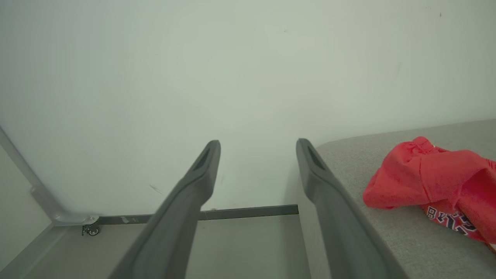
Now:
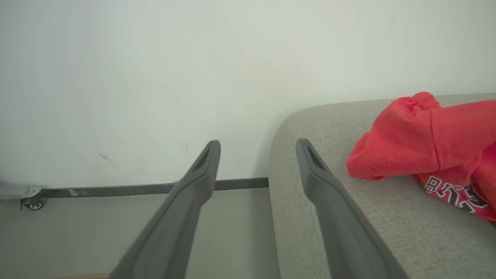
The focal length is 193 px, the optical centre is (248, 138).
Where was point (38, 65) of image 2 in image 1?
[109, 117]
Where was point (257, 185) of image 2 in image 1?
[287, 212]
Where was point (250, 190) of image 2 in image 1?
[281, 217]
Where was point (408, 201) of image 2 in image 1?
[415, 226]
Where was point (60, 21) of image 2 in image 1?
[129, 85]
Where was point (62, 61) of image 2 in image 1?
[128, 114]
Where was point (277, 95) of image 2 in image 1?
[301, 132]
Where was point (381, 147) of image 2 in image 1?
[387, 184]
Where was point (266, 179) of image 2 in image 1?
[295, 206]
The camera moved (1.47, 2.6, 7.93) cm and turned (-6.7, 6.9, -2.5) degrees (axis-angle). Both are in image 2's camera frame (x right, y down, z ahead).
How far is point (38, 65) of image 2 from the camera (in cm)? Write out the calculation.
Same point in image 1: (109, 117)
Lens distortion: too large to triangulate
Depth ≈ 42.2 cm
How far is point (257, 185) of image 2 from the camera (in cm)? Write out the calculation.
Same point in image 1: (287, 212)
Lens distortion: small
With the camera's turn undone = (287, 212) rotated by (6.7, -6.9, 2.5) degrees = (260, 187)
Disparity in x = 260 − 257 = 3 px, too small to triangulate
Depth ≈ 66.1 cm
